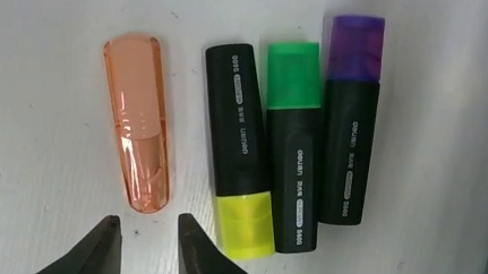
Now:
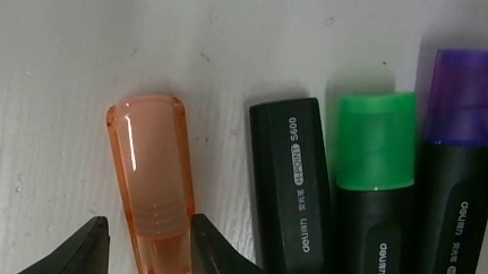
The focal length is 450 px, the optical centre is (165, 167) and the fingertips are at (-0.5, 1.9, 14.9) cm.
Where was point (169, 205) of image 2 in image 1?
[147, 115]
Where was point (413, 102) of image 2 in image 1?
[318, 49]
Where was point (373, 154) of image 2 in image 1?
[292, 83]
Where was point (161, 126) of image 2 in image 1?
[143, 58]
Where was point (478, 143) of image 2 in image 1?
[363, 78]
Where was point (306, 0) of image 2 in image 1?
out of view
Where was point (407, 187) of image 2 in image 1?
[316, 108]
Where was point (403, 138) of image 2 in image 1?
[313, 73]
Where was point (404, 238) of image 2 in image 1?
[315, 146]
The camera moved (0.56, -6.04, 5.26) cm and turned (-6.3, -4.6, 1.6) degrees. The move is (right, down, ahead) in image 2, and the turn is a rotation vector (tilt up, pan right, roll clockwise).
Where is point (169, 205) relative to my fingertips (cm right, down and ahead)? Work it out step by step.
In image 1: (147, 115)
Lens distortion: small
Corrected for the turn = (147, 115) rotated by (6.3, 4.6, -1.6) degrees = (181, 64)
Shift in y = 64 - 205 = -141 px
Pixels from centre = 64 - 167 = -103 px
Depth = (focal length * move down - pixels from centre * move ahead) / shift = (450 * (-6.04) - (-103) * 5.26) / (-141) = (-2718 - (-541.78)) / (-141) = -2176.22 / (-141) = 15.4 cm
Right of the camera = (x - centre x) * depth / focal length = (169 - 165) * 15.4 / 450 = 0.1 cm
Down from the camera = (y - centre y) * depth / focal length = (205 - 167) * 15.4 / 450 = 1.3 cm
Offset = (right, down, depth) - fingertips = (0.1, 1.3, 15.4) - (-0.5, 1.9, 14.9) = (0.6, -0.6, 0.5) cm
If I closed now, would that point be between the fingertips? maybe
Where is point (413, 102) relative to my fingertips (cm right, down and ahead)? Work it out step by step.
In image 1: (318, 49)
Lens distortion: small
Corrected for the turn = (318, 49) rotated by (6.3, 4.6, -1.6) degrees = (362, -16)
Shift in y = -16 - 102 = -118 px
Pixels from centre = -16 - 167 = -183 px
Depth = (focal length * move down - pixels from centre * move ahead) / shift = (450 * (-6.04) - (-183) * 5.26) / (-118) = (-2718 - (-962.58)) / (-118) = -1755.42 / (-118) = 14.9 cm
Right of the camera = (x - centre x) * depth / focal length = (413 - 165) * 14.9 / 450 = 8.2 cm
Down from the camera = (y - centre y) * depth / focal length = (102 - 167) * 14.9 / 450 = -2.2 cm
Offset = (right, down, depth) - fingertips = (8.2, -2.2, 14.9) - (-0.5, 1.9, 14.9) = (8.7, -4.1, 0.0) cm
If I closed now, would that point be between the fingertips? no
